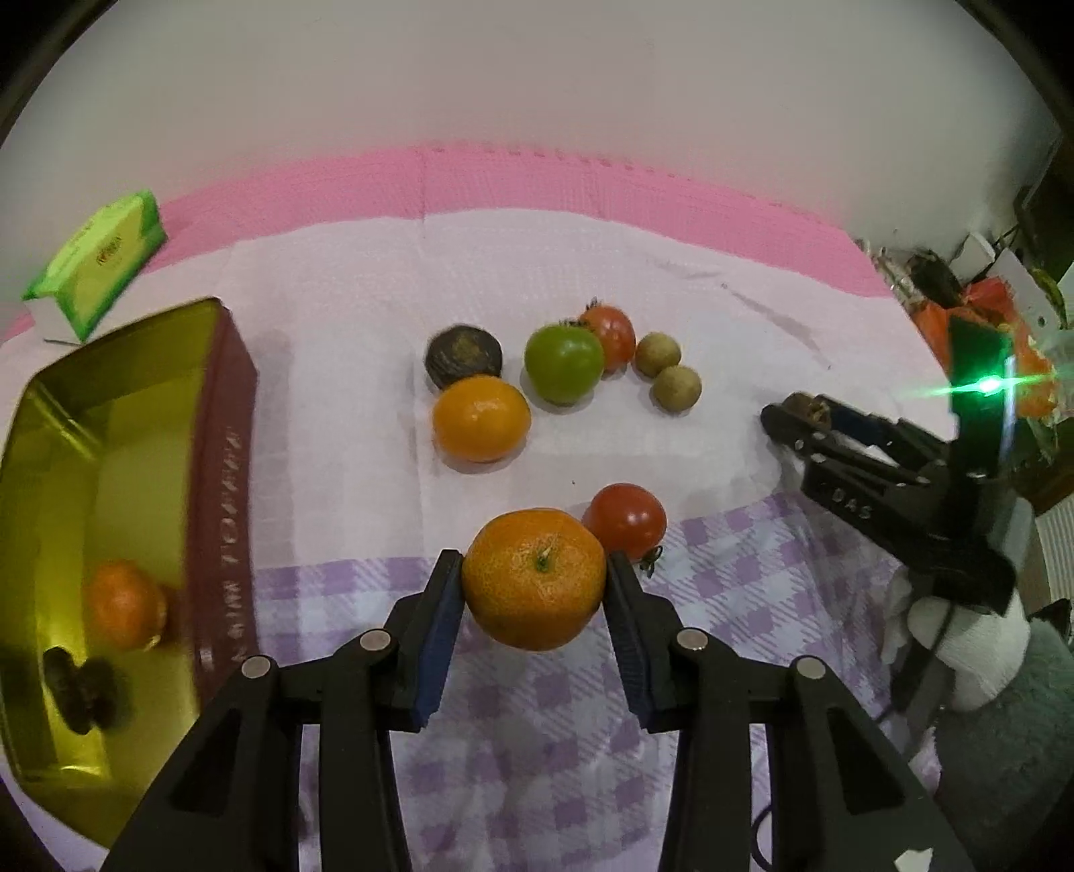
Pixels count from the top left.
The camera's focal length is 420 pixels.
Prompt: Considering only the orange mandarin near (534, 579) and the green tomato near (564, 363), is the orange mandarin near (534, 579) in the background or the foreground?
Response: the foreground

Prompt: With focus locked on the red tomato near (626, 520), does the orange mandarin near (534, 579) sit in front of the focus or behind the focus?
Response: in front of the focus

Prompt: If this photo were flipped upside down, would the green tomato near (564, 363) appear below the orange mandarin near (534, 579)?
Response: yes

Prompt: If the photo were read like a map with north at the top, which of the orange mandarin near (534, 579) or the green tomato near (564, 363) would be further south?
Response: the orange mandarin

